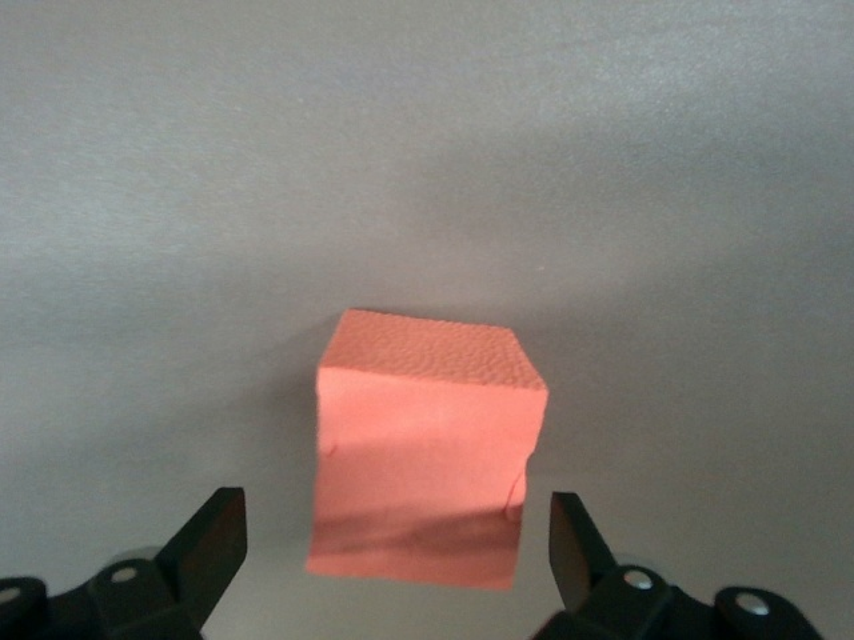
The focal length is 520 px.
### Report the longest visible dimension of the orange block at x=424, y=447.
7.8 cm

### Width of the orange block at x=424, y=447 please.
5.3 cm

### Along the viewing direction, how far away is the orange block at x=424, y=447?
12.9 cm

